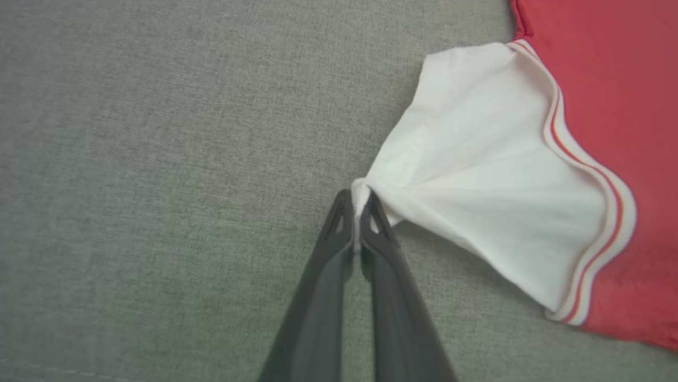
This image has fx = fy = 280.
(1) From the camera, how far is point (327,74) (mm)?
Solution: 136 mm
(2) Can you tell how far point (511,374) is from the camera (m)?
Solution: 0.112 m
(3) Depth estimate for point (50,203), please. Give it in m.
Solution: 0.106 m
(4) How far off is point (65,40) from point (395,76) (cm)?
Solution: 16.1 cm
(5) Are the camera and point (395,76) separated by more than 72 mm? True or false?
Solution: true
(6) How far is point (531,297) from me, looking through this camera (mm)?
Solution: 125 mm
